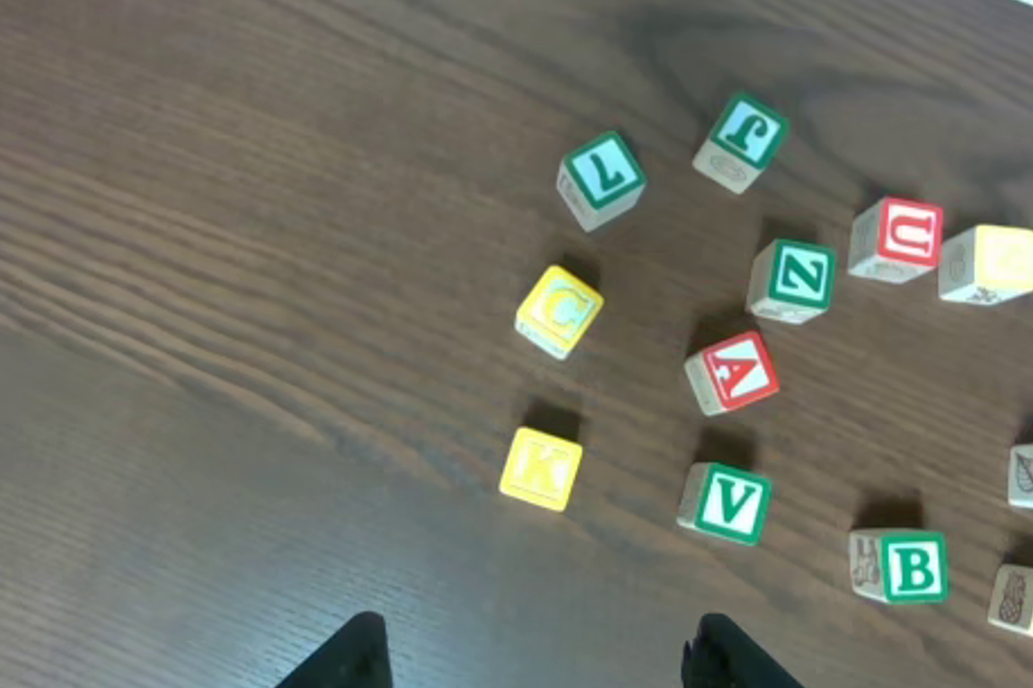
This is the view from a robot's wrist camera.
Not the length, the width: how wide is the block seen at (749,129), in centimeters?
3.1cm.
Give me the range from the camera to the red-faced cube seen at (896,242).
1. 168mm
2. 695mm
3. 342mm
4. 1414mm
3.
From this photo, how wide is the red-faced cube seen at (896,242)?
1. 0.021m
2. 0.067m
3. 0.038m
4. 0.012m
3.
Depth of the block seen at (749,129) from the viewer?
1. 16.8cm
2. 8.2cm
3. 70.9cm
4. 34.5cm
4.
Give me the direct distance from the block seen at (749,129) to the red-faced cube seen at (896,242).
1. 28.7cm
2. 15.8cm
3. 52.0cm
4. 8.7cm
4.
